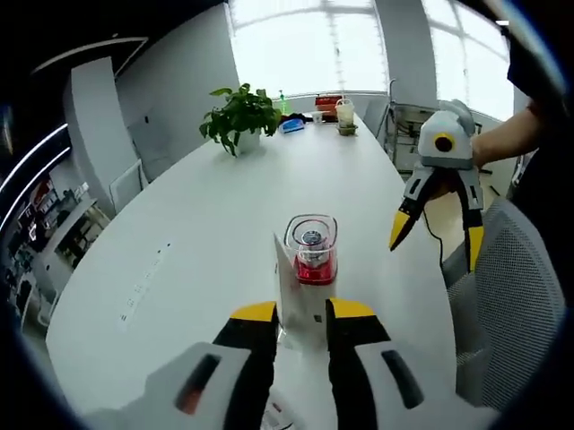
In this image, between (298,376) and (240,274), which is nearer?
(298,376)

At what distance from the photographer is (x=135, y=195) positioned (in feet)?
3.05

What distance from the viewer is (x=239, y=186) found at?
22.79 inches

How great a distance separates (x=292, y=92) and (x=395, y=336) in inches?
94.51

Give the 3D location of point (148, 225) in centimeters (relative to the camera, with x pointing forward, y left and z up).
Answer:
(50.4, 47.9, -3.8)

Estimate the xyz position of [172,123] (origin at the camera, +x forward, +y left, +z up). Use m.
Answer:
(2.261, 1.830, 1.407)

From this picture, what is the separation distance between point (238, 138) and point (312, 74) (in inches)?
66.69

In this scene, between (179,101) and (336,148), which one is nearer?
(336,148)

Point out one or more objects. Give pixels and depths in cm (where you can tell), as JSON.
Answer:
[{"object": "white tube", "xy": [289, 291]}, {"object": "potted plant", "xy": [238, 115], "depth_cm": 68.8}, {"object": "white table", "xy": [197, 251], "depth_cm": 37.8}, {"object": "white bottle", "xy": [311, 253], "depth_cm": 13.3}, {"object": "mesh chair", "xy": [511, 296]}]

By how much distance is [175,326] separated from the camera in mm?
237

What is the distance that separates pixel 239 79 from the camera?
1.86 meters

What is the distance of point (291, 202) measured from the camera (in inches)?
18.49

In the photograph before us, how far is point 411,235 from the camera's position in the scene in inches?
12.47

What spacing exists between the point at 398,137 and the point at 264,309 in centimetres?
219.2

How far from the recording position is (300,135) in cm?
93.9

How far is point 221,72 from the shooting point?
1791 millimetres

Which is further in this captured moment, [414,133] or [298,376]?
[414,133]

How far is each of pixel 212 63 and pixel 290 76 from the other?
107.0 cm
